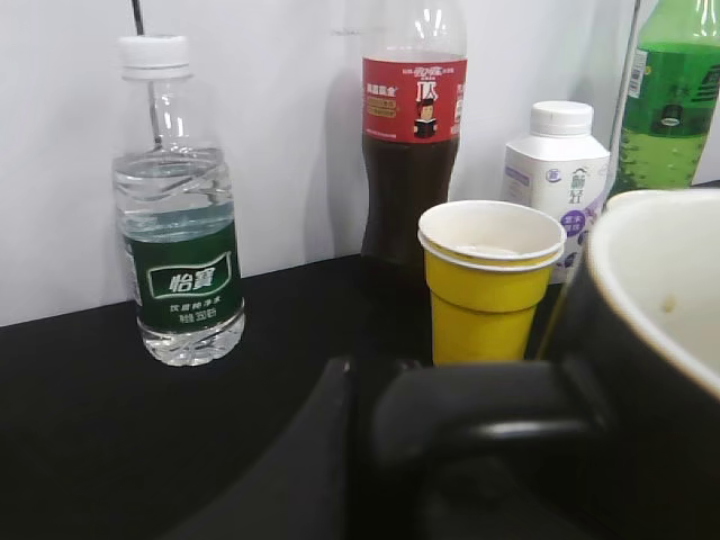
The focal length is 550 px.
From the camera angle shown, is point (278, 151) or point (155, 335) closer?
point (155, 335)

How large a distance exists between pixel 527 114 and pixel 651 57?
99mm

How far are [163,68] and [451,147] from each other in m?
0.17

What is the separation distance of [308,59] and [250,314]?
17.5cm

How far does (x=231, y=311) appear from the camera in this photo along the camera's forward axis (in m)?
0.32

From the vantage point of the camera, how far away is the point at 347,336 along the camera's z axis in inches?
13.26

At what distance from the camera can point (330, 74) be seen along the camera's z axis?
0.38 meters

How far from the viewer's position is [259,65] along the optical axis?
1.187 feet

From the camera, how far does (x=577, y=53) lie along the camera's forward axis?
0.46 metres

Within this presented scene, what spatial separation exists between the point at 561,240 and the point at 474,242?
0.203ft

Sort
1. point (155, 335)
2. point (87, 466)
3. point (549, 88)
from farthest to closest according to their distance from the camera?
point (549, 88)
point (155, 335)
point (87, 466)

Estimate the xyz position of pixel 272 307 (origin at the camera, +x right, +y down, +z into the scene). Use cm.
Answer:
(-5.8, 3.8, 36.9)

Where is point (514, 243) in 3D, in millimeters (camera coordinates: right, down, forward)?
(85, -4, 306)

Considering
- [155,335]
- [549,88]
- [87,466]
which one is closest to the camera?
[87,466]

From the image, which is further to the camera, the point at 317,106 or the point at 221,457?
the point at 317,106

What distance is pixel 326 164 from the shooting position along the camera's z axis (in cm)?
40.8

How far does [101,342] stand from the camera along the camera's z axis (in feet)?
1.09

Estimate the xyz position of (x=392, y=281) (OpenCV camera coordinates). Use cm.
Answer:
(2.1, 2.0, 37.1)

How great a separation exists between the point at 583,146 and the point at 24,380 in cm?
35.9

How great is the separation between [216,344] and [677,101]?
352 millimetres

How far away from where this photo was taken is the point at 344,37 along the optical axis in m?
0.38

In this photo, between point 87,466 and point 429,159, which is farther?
point 429,159

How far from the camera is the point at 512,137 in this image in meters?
0.47
